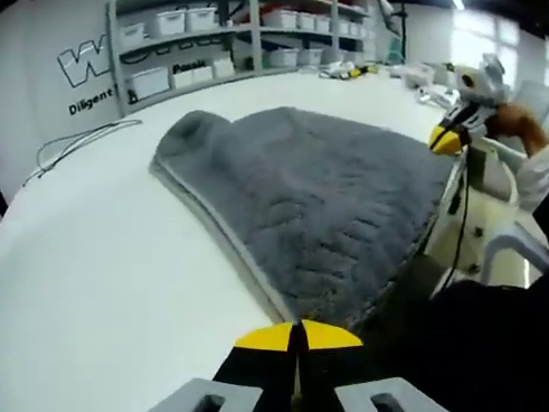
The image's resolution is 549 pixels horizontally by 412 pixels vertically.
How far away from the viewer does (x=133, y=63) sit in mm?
1926

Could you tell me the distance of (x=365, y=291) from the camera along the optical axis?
130 millimetres

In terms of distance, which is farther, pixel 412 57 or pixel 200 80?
pixel 412 57

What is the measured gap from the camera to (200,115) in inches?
12.87

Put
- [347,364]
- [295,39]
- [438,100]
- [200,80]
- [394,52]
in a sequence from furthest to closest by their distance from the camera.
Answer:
1. [295,39]
2. [200,80]
3. [394,52]
4. [438,100]
5. [347,364]

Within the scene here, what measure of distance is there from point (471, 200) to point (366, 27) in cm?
423.6

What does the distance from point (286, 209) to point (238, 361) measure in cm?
12.3

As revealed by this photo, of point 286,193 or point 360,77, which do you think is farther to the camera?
point 360,77

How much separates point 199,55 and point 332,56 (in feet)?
6.799

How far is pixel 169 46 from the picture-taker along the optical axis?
2.098 meters

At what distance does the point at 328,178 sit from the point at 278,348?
0.580ft

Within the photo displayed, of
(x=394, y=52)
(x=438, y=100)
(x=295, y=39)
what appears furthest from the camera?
(x=295, y=39)

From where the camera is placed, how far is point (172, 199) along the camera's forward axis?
248 millimetres

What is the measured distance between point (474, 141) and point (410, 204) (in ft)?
0.652

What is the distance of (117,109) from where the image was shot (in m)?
2.032

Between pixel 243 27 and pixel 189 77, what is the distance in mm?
789

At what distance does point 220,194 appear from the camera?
221 mm

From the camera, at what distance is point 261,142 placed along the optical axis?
0.318 m

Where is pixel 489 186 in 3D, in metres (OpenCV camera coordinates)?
(0.870, -0.098, 0.672)

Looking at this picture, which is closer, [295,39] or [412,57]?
[295,39]

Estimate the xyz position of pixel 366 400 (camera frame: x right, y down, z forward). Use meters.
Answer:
(0.024, 0.054, 0.046)

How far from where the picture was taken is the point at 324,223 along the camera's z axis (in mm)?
165

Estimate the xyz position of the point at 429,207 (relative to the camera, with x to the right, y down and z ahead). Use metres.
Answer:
(0.137, 0.000, 0.178)
